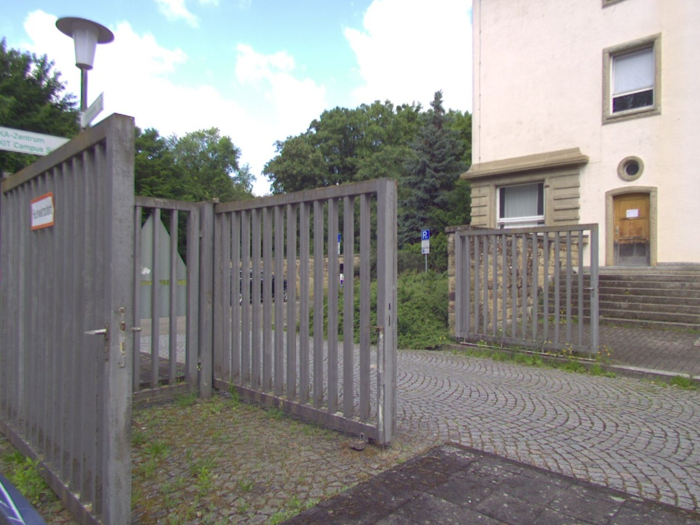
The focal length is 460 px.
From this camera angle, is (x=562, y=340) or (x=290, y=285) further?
(x=562, y=340)

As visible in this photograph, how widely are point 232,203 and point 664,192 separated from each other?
12545mm

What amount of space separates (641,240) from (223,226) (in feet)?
41.3

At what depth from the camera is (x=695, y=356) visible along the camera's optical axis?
7.44m

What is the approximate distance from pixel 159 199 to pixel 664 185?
4953 cm

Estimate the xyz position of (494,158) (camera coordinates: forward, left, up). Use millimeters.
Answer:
(16228, -5139, 3564)

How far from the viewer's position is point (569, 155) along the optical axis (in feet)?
46.9

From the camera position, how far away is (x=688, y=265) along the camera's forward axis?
12187 millimetres

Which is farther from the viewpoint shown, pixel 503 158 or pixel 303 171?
pixel 303 171

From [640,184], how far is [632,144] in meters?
1.15

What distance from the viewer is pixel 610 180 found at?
13580 mm

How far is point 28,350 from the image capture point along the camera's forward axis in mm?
9314

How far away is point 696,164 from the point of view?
1208 centimetres

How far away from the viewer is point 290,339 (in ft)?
37.2

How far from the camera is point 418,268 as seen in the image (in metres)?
20.7

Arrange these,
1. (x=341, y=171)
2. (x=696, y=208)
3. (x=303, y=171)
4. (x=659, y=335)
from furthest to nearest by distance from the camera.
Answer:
(x=341, y=171) → (x=303, y=171) → (x=696, y=208) → (x=659, y=335)

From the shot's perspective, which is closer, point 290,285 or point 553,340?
point 290,285

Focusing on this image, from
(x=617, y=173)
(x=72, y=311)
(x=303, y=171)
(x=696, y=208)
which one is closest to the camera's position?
(x=696, y=208)

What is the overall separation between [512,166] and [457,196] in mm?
7262

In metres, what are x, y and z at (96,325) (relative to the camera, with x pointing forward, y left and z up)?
(13.63, 7.23, -1.75)

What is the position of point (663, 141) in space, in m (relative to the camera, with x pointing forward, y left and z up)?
(12.61, -8.78, 3.30)

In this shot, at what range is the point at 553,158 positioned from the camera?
48.0 feet

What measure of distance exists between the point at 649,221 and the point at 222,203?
1257 centimetres
